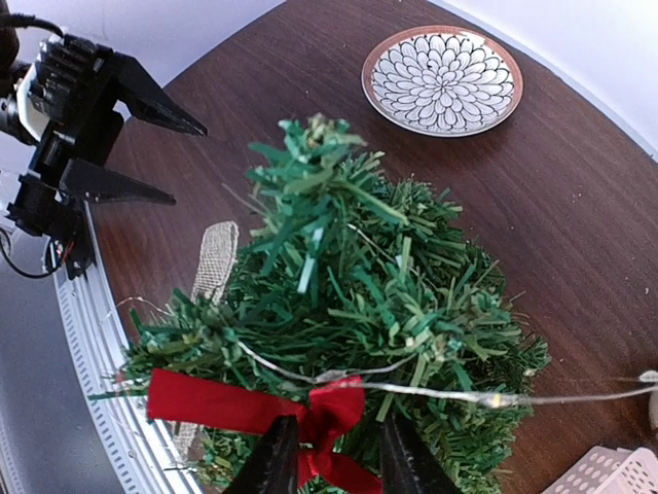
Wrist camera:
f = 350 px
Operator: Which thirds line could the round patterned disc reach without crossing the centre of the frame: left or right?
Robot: Right.
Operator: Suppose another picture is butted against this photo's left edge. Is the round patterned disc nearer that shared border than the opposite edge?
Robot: No.
